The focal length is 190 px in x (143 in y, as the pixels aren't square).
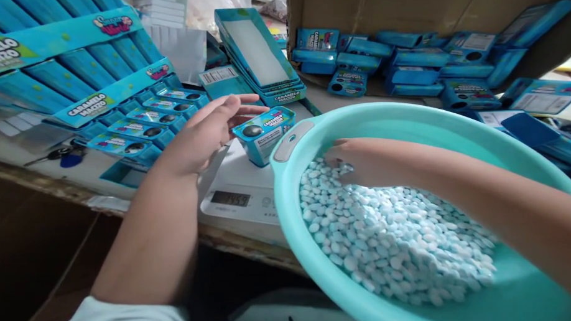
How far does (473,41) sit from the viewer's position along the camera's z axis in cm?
34.1

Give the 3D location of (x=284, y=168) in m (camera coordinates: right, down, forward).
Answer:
(0.000, 0.011, 0.217)

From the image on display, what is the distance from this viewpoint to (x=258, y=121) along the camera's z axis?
239mm

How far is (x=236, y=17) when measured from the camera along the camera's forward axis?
1.133 feet

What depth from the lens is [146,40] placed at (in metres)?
0.289

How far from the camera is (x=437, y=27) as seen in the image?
386 millimetres

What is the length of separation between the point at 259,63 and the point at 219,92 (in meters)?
0.122

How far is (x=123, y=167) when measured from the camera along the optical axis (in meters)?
0.324

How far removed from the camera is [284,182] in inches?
8.40

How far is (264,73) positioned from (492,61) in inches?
18.72

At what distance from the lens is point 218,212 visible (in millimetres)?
288

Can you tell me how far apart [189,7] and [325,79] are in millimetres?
445

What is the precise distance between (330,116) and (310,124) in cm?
3.2

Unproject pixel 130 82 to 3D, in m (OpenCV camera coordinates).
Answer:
(-0.254, -0.169, 0.303)

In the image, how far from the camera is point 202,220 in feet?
1.013

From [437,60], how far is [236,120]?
16.50 inches

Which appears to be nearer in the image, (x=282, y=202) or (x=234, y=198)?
(x=282, y=202)

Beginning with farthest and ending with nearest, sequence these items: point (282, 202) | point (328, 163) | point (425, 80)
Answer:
point (425, 80) → point (328, 163) → point (282, 202)

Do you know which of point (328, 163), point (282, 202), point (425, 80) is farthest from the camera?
point (425, 80)

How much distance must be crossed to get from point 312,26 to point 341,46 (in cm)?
11.2

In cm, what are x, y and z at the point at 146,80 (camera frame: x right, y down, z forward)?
(-24.4, -18.6, 32.3)

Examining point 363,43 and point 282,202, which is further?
point 363,43

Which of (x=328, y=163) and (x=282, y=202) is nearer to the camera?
(x=282, y=202)
